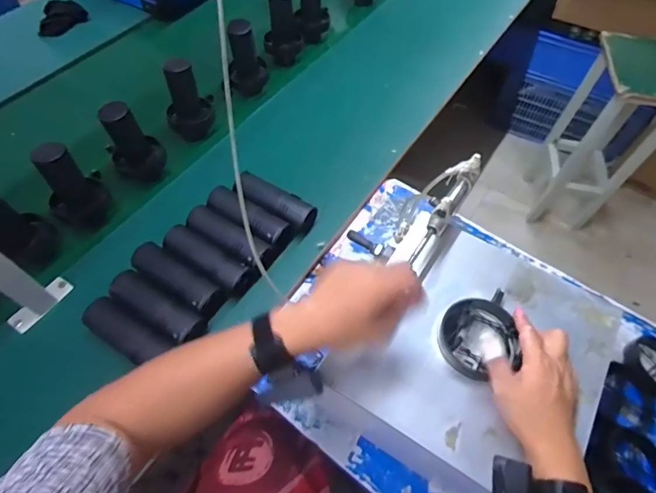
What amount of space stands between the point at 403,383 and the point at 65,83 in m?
1.08

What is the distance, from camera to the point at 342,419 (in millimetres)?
615

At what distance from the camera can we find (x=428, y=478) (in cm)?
58.7

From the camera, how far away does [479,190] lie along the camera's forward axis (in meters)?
1.88

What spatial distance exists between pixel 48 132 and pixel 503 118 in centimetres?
180.1

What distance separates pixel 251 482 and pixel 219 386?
0.962 feet

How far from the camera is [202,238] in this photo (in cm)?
71.3

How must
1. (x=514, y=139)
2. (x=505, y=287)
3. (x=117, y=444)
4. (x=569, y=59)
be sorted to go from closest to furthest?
1. (x=117, y=444)
2. (x=505, y=287)
3. (x=569, y=59)
4. (x=514, y=139)

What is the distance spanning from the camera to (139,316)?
25.06 inches

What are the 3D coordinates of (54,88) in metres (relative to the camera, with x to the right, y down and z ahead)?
(-0.671, -0.388, 1.020)

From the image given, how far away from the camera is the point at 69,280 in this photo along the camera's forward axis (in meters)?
0.73

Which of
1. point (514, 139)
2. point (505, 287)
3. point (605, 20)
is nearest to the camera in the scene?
point (505, 287)

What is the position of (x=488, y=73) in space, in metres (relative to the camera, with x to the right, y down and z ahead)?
(0.704, -0.758, 1.819)

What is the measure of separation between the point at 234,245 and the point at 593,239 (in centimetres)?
154.5

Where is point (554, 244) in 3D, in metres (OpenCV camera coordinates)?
(0.932, -0.008, 1.713)

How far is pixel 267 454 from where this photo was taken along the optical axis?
2.177ft

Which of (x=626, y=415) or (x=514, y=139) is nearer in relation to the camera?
(x=626, y=415)

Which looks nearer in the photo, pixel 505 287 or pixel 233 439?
pixel 505 287

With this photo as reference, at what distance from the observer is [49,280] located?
2.421ft

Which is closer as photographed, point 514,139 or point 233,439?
point 233,439

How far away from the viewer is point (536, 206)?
1.67 meters

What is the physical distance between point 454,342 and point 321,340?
7.57 inches

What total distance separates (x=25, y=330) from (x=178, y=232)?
293 millimetres
